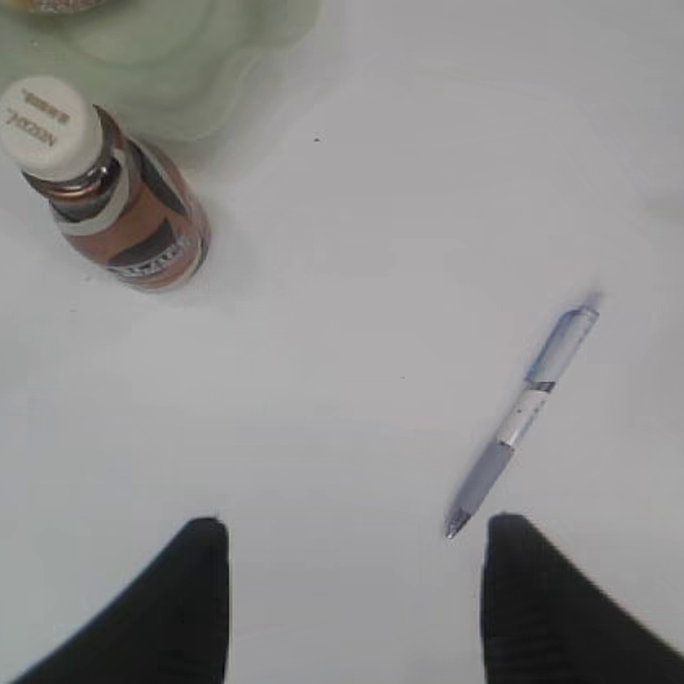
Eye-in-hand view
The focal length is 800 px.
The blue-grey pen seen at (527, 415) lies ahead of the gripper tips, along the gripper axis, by 270 millimetres.
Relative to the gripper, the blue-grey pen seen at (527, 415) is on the right.
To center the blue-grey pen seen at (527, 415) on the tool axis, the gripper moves 90 millimetres to the right and 98 millimetres down.
